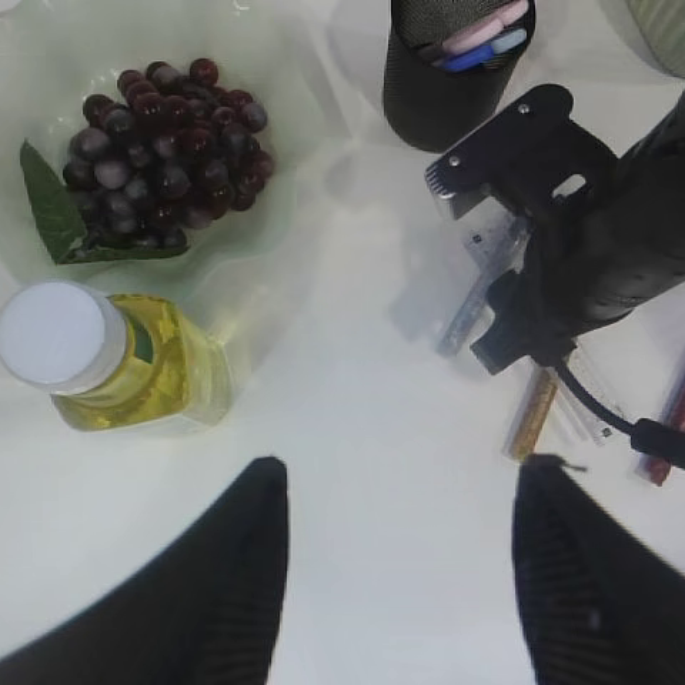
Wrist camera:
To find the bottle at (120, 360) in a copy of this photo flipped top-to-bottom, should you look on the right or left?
Left.
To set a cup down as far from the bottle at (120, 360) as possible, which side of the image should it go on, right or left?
Right.
